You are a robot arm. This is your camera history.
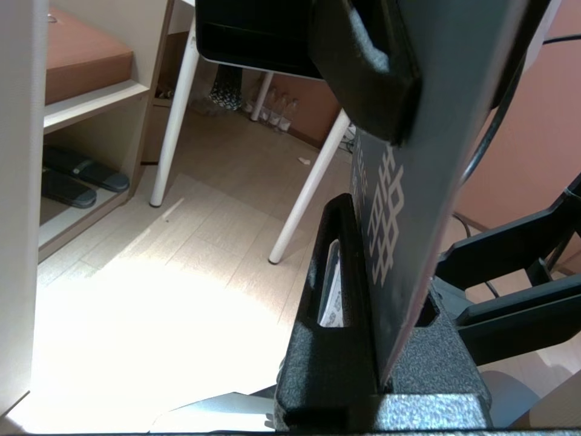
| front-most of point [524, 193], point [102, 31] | point [102, 31] |
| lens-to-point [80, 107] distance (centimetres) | 95.8 |
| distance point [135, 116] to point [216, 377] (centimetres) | 79.2 |
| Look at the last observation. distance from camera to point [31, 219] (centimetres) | 56.8 |
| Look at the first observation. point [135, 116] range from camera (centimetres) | 121.9 |
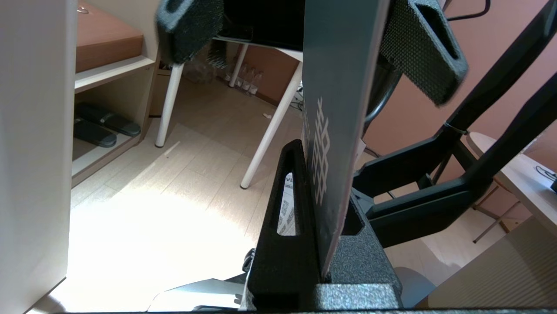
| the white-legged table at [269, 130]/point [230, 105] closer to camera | white-legged table at [269, 130] |
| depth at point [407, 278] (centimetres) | 137.6 |
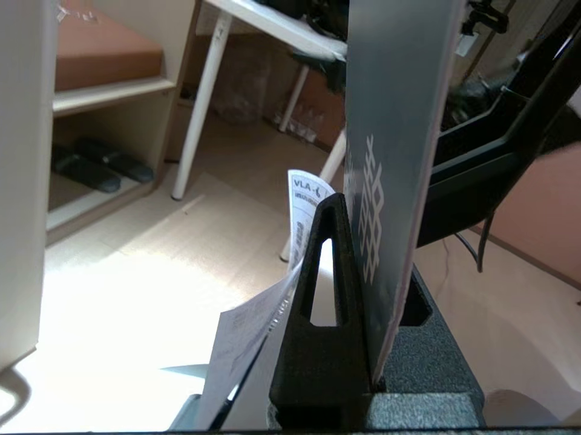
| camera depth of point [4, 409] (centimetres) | 77.9 |
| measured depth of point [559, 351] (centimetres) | 162.6 |
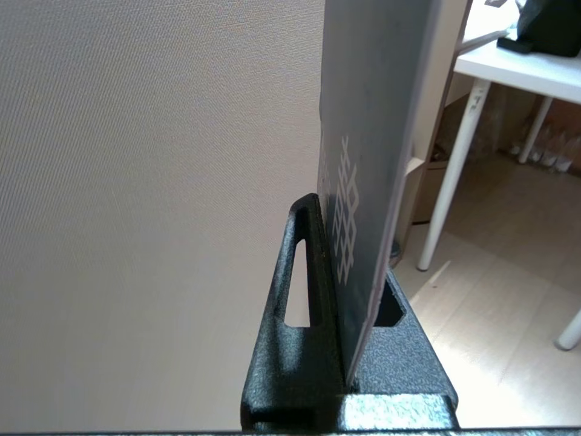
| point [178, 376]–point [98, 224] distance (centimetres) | 18.4 |
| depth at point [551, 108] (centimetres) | 177.0 |
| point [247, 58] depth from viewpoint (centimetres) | 24.1 |
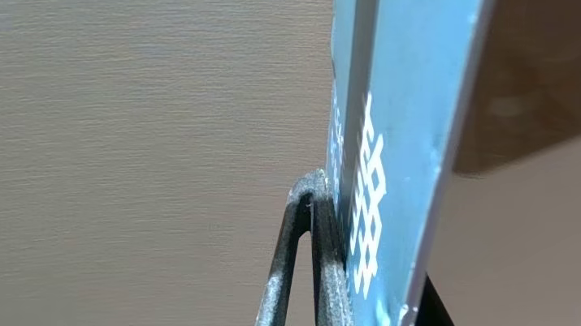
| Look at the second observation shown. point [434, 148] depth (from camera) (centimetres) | 31.4 |
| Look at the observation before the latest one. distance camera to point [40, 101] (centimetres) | 17.4 |
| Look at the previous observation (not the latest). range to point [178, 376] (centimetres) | 34.5 |
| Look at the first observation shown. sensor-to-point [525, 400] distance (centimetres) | 130.3 |
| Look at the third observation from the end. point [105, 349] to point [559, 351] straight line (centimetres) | 176.4 |
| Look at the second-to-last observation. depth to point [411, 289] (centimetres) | 131.1 |
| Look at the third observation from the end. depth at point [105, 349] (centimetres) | 94.9 |
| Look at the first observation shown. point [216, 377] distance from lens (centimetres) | 103.9 |
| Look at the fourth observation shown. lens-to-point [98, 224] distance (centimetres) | 22.3 |
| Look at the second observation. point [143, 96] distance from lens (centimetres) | 121.6 |
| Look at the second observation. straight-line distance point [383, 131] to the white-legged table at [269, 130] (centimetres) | 132.6 |
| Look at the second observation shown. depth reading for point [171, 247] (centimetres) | 103.3 |
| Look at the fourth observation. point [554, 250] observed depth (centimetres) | 146.5 |
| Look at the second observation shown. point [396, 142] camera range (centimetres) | 225.0 |
